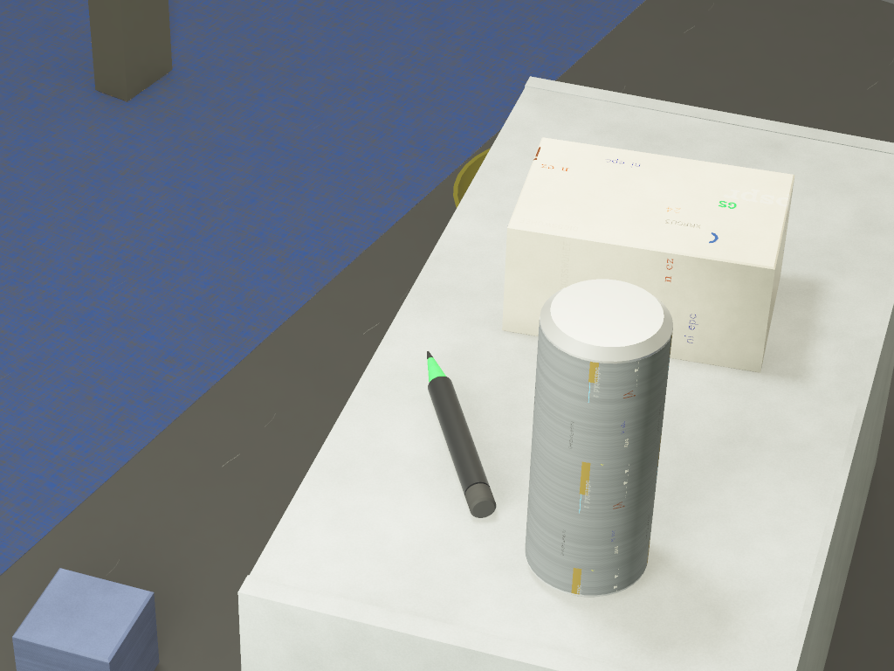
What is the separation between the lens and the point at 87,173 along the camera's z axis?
3312 mm

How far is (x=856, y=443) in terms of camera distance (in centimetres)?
103.0

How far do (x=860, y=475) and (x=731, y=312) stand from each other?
0.518 feet

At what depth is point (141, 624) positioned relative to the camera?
46.15 inches

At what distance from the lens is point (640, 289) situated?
2.931 feet

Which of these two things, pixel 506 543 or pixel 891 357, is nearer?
pixel 506 543

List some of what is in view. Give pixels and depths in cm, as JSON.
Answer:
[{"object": "box", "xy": [653, 243], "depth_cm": 104.5}, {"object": "cube", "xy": [88, 627], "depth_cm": 115.6}]

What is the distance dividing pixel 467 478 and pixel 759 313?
0.168 metres

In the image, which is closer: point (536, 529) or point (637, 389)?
point (637, 389)

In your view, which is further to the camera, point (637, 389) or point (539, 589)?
point (539, 589)

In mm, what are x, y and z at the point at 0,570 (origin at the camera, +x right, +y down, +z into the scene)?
(-528, 278, 2631)

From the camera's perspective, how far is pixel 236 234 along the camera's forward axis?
3195 mm

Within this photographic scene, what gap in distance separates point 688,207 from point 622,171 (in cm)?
4.2

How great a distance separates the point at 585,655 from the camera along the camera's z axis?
91.7 cm

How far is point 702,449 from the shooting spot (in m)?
1.023

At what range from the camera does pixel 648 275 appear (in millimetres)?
1051

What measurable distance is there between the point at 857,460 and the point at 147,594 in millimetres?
378

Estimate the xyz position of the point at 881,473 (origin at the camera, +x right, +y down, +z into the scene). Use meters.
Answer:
(0.265, 0.084, 1.355)
